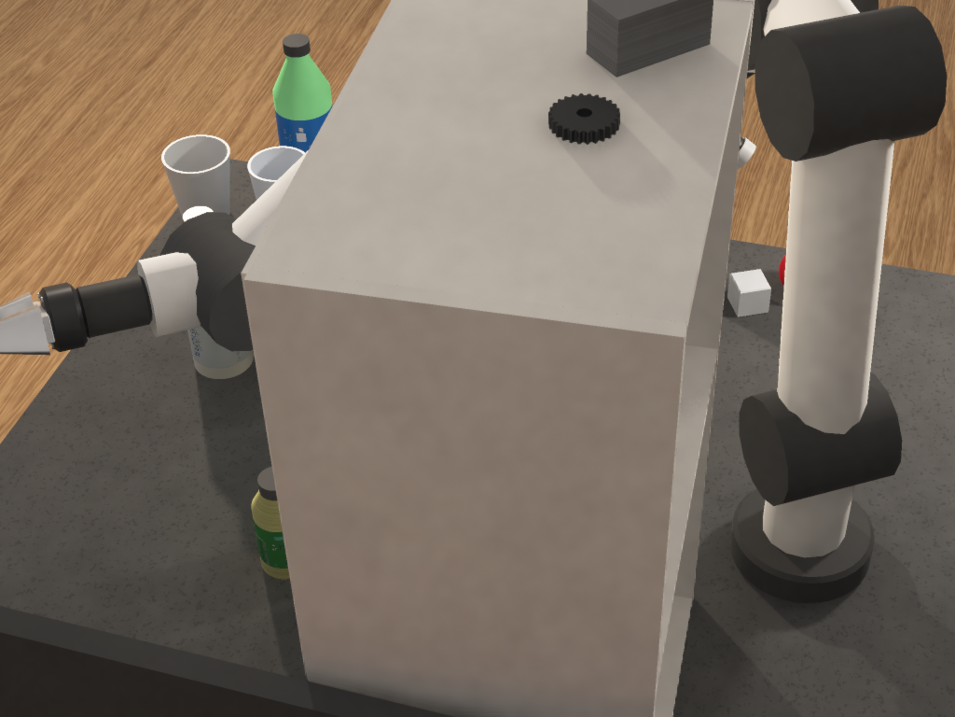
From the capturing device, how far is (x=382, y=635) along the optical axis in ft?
3.20

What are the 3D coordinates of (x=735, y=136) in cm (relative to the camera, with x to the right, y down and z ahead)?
(17.7, -15.2, 107.3)

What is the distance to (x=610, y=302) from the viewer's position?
0.78 meters

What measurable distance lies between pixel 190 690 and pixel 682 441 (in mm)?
384

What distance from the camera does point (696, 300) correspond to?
1.17 meters

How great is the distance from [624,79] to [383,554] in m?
0.32

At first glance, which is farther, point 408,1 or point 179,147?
point 179,147

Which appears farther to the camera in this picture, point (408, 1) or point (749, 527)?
point (749, 527)

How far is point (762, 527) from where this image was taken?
142.6 cm

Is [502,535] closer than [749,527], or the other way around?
[502,535]

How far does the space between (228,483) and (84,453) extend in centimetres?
15.7

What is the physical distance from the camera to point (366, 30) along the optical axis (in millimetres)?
3479

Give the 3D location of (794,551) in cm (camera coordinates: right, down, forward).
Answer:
(28.2, 17.2, 139.8)

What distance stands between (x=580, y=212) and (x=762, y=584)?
66.3 cm

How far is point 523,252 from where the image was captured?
815 mm

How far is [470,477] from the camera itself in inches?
33.95

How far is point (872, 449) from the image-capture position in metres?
1.31
